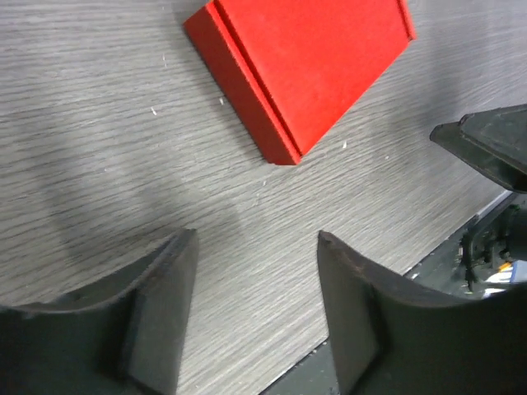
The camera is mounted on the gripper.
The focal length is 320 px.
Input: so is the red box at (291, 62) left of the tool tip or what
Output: nope
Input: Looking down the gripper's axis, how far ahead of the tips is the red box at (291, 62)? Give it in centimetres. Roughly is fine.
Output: 6 centimetres
